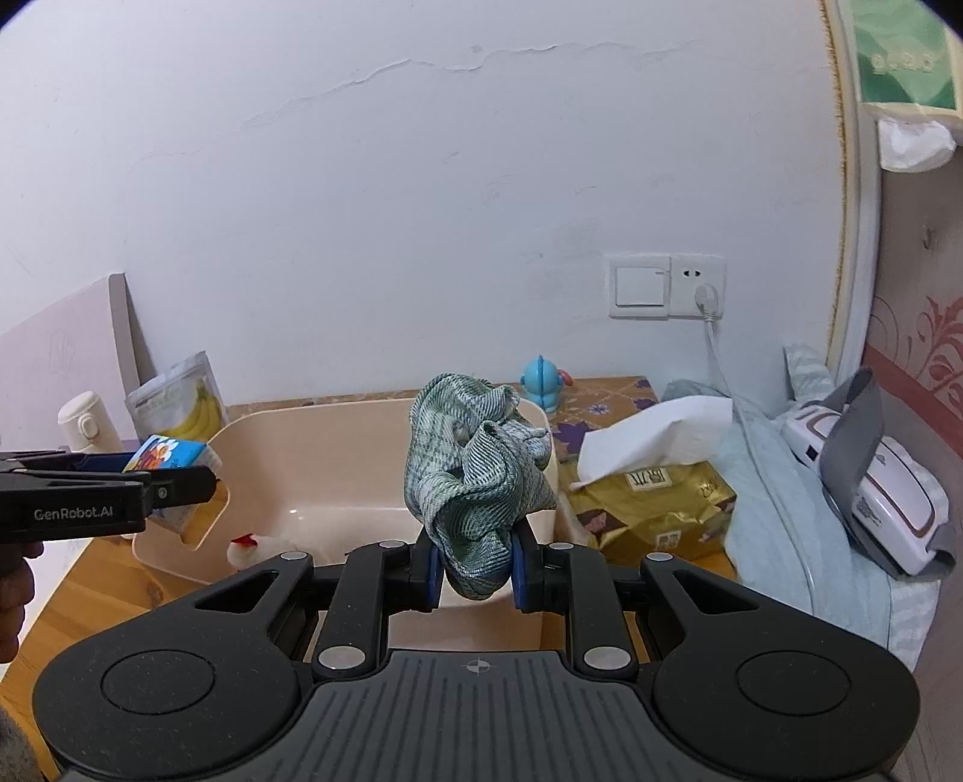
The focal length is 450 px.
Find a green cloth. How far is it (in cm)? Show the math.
Position in the image: (476, 457)
Endpoints: (404, 486), (550, 486)
Size in pixels = 550 - 404 = 146 px
Physical size: about 4.3 cm
Distance from the camera = focal length * physical size / size in pixels = 450 * 4.3 / 146 = 13.3 cm
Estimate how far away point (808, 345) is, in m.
0.564
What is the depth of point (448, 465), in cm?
12.9
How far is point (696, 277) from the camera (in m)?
0.533
